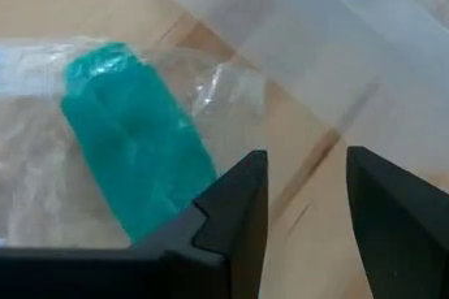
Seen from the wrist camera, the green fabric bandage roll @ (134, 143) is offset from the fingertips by 75 millimetres to the left.
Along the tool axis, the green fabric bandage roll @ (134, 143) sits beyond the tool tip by 91 millimetres.
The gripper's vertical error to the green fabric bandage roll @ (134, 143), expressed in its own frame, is 40 millimetres down.
